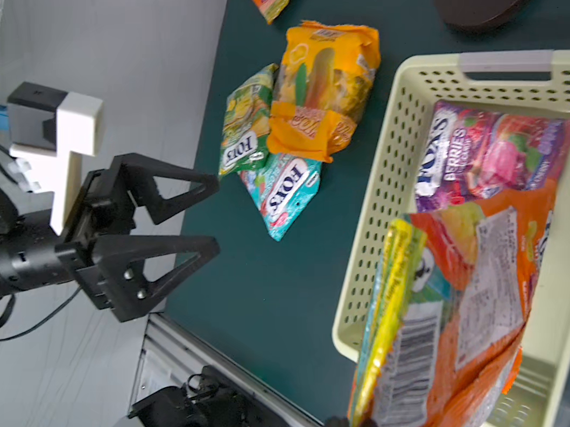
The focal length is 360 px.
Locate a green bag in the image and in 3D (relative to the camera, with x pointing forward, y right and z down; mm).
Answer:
[248,121], at (606, -52, -136)

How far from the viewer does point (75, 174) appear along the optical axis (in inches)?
11.87

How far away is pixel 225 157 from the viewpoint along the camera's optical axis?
0.645 metres

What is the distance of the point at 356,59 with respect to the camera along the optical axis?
0.451 meters

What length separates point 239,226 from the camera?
641mm

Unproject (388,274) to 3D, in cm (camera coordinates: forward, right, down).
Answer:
(8.5, 2.6, 1.4)

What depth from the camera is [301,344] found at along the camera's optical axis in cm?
50.8

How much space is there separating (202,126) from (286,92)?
29.5 centimetres

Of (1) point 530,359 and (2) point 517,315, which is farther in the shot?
(1) point 530,359

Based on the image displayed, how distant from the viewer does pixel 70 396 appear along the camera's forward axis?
2.386 ft

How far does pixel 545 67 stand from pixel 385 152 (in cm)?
15.6

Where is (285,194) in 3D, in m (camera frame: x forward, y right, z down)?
(0.549, 0.005, -0.026)

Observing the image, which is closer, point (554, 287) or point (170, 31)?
point (554, 287)

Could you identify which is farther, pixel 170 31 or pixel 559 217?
pixel 170 31

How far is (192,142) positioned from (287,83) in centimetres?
33.1

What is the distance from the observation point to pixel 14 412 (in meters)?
0.673

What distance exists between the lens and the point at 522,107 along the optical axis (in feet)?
1.125

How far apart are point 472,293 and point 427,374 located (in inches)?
1.45
